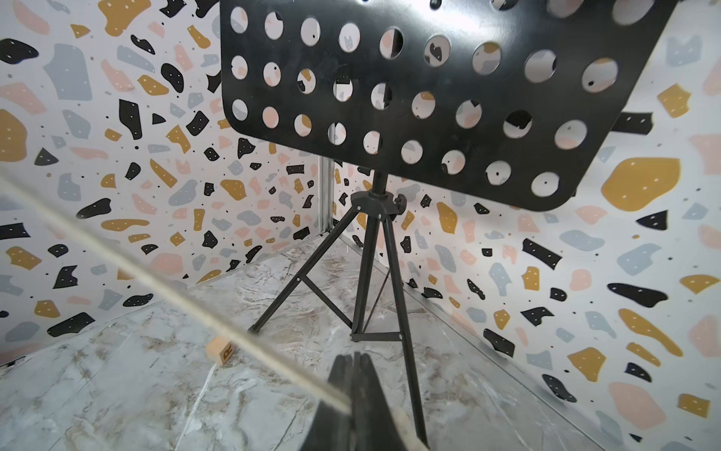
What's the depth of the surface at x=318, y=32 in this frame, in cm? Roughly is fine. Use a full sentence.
In camera coordinates, the surface at x=318, y=32 has a depth of 25 centimetres.
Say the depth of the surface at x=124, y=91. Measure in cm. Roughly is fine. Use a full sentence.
Along the camera's viewing axis, the surface at x=124, y=91 is 41 centimetres out.
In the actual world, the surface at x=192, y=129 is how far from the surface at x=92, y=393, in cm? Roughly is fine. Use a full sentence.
The distance separating the surface at x=192, y=129 and the surface at x=92, y=393 is roughly 42 centimetres.
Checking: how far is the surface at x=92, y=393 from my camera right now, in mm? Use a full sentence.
The camera sees the surface at x=92, y=393 at a depth of 365 millimetres.
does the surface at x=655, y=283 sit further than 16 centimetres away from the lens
Yes
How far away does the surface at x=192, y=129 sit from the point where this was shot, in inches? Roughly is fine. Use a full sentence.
The surface at x=192, y=129 sits 19 inches from the camera.
